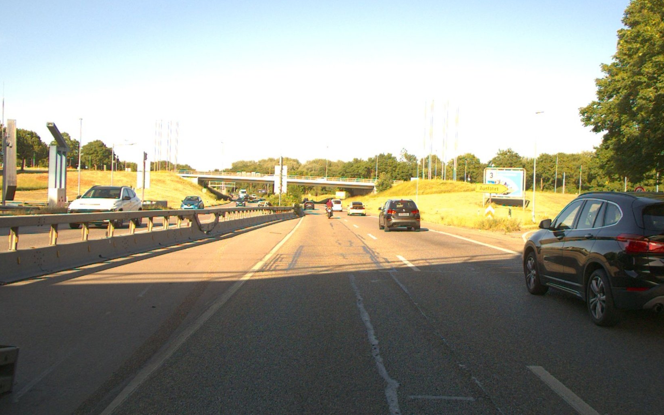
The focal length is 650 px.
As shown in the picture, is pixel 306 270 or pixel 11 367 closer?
pixel 11 367

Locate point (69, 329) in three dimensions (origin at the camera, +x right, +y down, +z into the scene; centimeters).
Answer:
(-287, 127, 723)

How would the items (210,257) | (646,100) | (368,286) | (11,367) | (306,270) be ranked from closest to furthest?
(11,367) < (368,286) < (306,270) < (210,257) < (646,100)

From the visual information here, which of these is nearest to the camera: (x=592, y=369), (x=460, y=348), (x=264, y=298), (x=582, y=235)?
(x=592, y=369)

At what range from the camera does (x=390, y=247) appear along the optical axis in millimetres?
21073

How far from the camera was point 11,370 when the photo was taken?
191 inches

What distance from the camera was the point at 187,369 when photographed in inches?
231

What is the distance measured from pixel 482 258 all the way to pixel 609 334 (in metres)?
9.91

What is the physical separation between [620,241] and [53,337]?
6.27 meters

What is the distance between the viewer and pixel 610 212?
26.6 feet

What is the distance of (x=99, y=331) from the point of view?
728 cm

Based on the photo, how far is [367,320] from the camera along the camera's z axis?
8.31 meters

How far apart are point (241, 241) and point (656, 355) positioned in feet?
54.0

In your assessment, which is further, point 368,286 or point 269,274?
point 269,274

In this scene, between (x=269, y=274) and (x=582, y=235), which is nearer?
(x=582, y=235)

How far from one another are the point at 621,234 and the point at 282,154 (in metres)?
62.5

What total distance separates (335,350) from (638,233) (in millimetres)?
3619

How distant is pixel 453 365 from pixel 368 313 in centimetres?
280

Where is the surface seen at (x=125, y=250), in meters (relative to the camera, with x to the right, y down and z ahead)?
(-4.69, 0.93, 14.99)

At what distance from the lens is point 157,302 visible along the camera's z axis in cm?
931

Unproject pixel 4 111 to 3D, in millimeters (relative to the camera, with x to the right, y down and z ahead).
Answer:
(-20142, -5654, 40508)

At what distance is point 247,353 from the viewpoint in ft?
21.4

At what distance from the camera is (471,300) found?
32.6 ft
